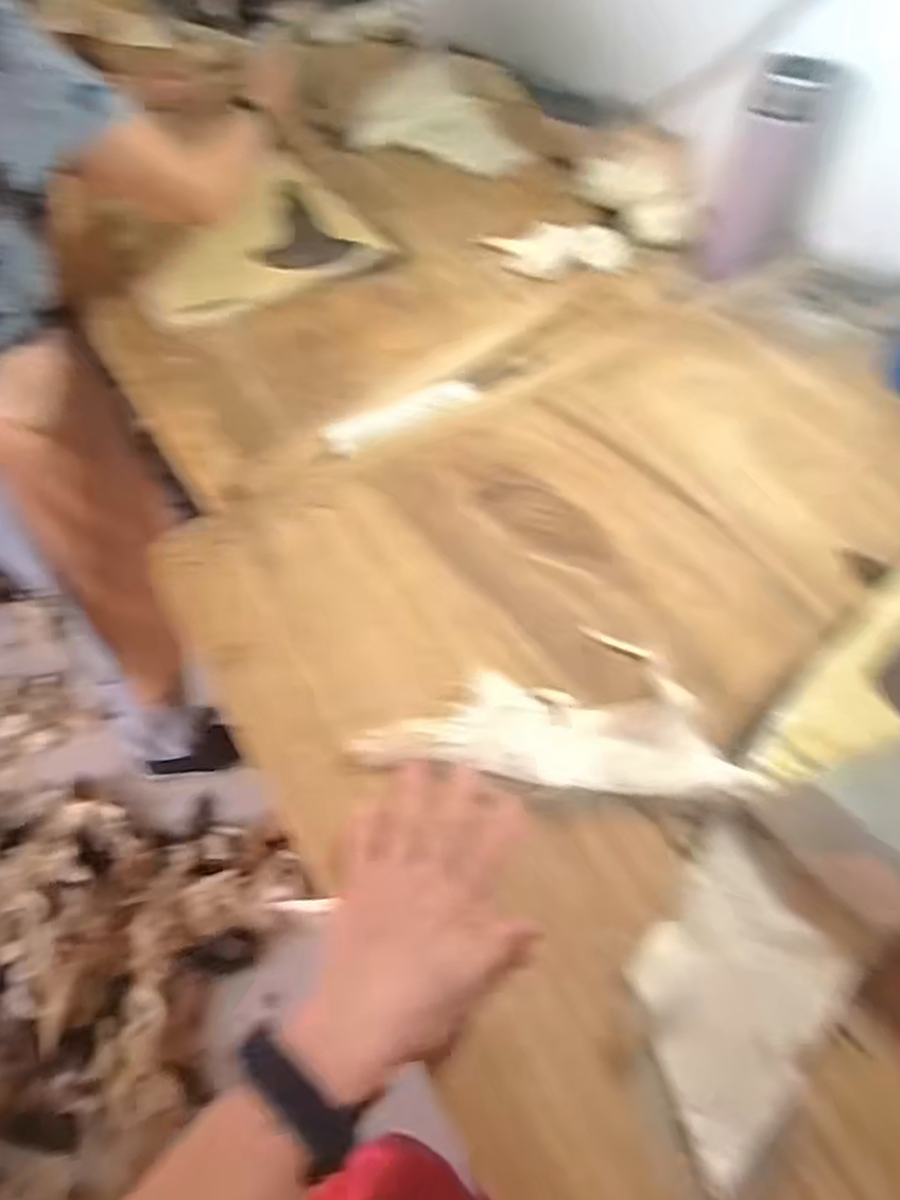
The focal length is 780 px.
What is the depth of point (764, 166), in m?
0.77
